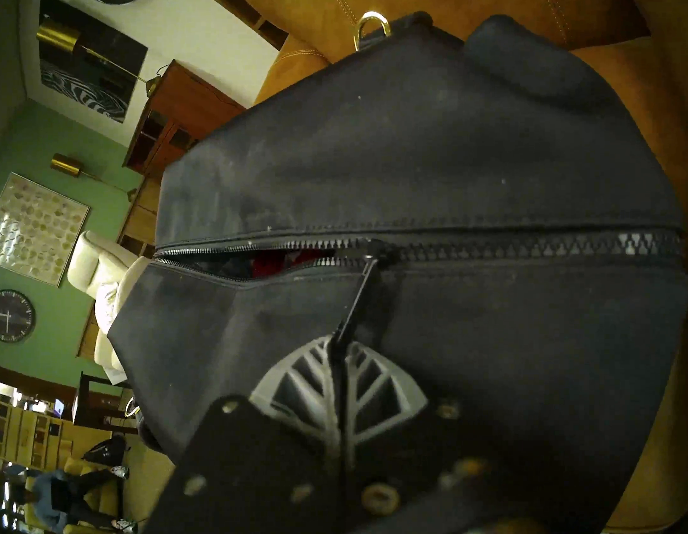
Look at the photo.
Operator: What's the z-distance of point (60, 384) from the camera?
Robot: Estimated at 299.7 cm.
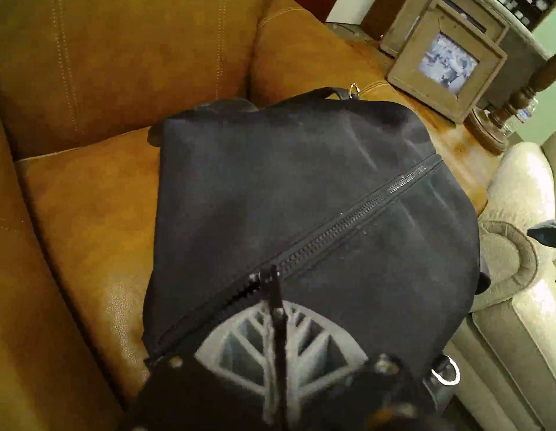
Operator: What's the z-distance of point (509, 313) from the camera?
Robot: Estimated at 68.8 cm.
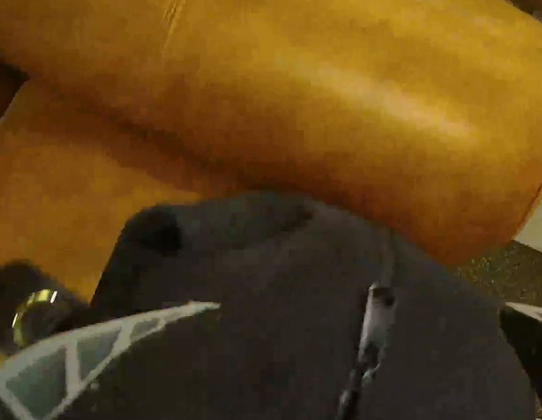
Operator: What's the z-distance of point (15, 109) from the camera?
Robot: Estimated at 51.5 cm.
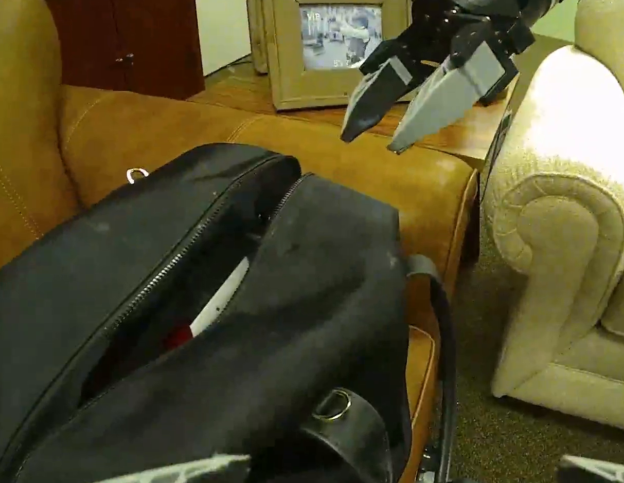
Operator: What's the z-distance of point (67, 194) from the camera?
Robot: Estimated at 81.3 cm.
